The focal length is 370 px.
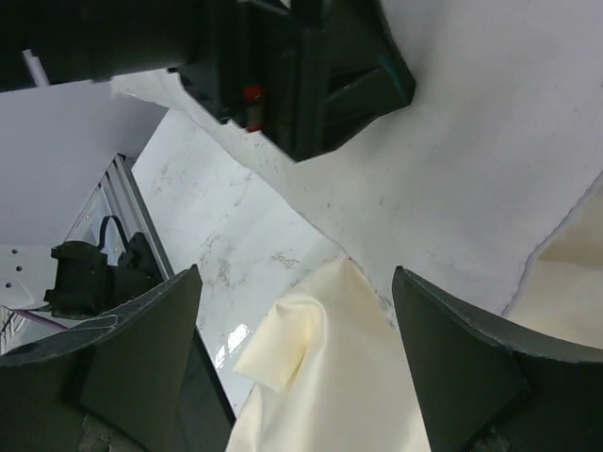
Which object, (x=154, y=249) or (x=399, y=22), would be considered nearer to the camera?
(x=399, y=22)

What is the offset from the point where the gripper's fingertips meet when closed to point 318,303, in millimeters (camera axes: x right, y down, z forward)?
(16, 34, 113)

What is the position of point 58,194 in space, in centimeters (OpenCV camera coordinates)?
(-46.3, -6.3, 70.1)

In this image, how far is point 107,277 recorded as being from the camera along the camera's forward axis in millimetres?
459

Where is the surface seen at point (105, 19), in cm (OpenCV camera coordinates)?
(-6.1, -6.6, 11.5)

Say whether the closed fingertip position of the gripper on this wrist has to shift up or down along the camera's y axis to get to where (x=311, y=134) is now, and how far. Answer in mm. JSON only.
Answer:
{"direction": "up", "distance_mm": 56}

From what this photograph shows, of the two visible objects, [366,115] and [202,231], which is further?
[202,231]

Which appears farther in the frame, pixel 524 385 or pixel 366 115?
pixel 366 115

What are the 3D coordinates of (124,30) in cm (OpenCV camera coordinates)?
(-5.7, -6.5, 12.0)

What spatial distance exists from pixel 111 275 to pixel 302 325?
0.301 metres

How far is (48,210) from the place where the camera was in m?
0.711

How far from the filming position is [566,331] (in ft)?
0.771

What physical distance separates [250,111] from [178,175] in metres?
0.444

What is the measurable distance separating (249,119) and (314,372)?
0.199 meters

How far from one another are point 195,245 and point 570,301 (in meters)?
0.409

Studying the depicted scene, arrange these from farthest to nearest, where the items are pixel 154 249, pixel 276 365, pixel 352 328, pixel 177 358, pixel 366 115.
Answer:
pixel 154 249, pixel 276 365, pixel 352 328, pixel 366 115, pixel 177 358

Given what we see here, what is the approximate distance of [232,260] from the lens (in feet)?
1.456

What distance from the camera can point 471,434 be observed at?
0.274ft

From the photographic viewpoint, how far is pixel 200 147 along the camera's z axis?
1.771 ft

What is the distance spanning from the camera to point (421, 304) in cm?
11.7

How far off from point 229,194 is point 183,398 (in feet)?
0.833

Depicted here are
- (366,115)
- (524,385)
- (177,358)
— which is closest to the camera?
(524,385)

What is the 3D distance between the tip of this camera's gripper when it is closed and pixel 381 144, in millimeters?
102

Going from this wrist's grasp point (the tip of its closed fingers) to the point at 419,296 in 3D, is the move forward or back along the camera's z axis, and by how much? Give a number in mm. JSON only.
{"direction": "back", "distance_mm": 31}

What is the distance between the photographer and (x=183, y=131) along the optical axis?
0.576m

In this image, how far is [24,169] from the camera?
25.21 inches

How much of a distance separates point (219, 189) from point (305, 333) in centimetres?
26.6
